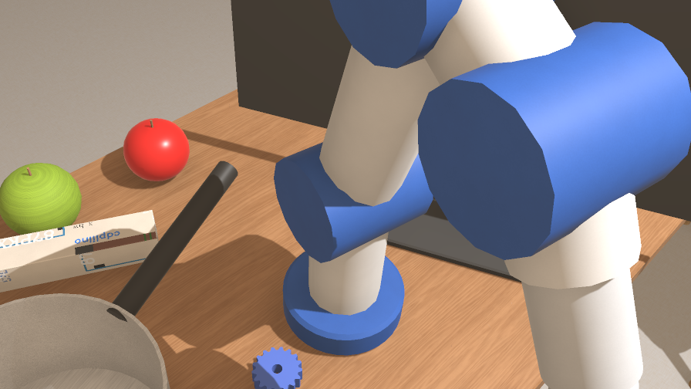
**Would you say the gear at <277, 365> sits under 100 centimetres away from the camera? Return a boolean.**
True

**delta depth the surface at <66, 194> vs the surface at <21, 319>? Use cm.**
15.0

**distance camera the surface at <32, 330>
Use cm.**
57.7

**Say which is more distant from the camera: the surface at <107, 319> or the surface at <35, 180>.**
surface at <35, 180>

